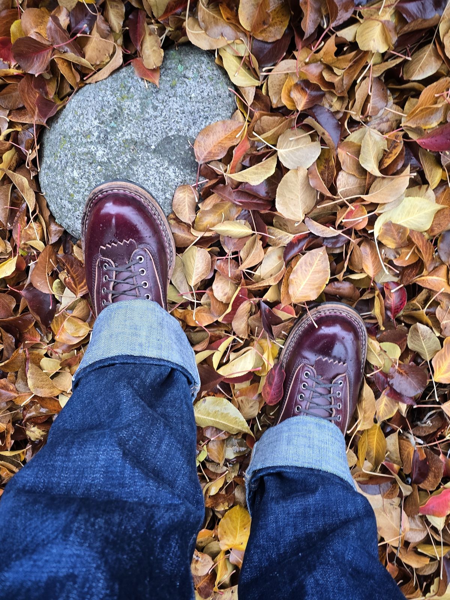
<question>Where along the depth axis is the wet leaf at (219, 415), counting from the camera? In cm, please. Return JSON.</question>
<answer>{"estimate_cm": 60.8}</answer>
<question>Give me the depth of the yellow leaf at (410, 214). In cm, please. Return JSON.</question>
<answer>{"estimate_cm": 55.5}</answer>
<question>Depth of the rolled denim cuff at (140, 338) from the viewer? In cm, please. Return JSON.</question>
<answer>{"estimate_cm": 52.0}</answer>
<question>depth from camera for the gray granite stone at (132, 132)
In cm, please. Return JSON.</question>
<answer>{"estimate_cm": 57.5}</answer>
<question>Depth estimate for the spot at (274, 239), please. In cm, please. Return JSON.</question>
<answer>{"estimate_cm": 58.8}</answer>
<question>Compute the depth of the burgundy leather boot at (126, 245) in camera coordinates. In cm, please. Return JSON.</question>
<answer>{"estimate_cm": 61.4}</answer>
